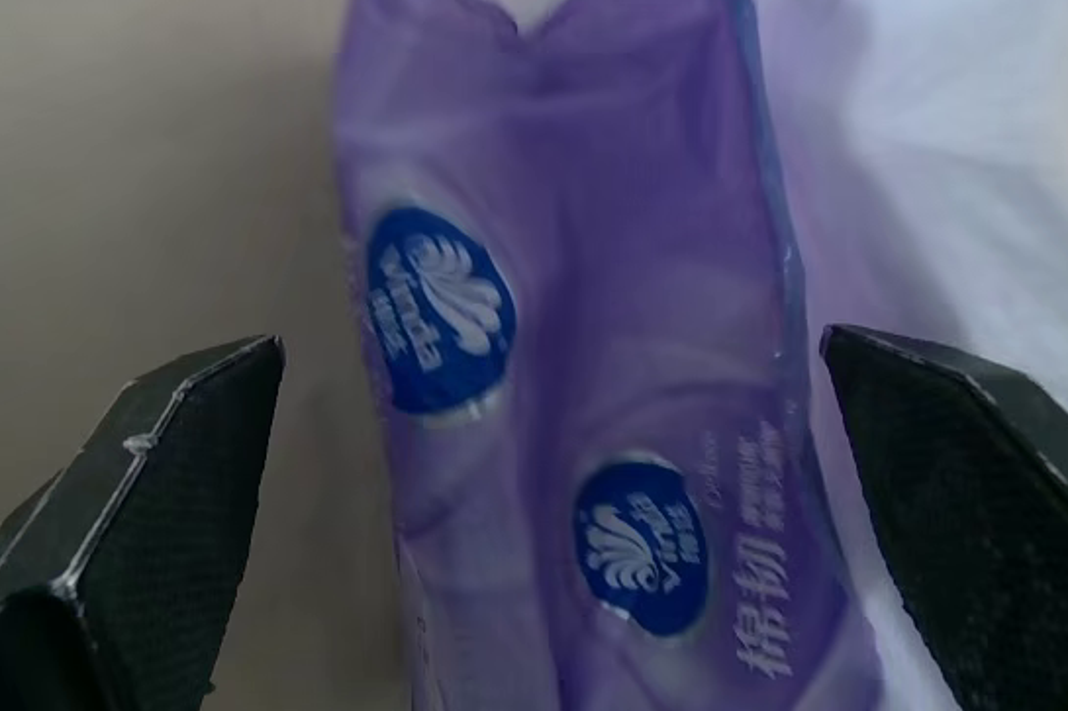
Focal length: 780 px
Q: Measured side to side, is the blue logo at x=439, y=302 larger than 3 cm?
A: No
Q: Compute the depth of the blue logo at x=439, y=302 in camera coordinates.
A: 0.092 m
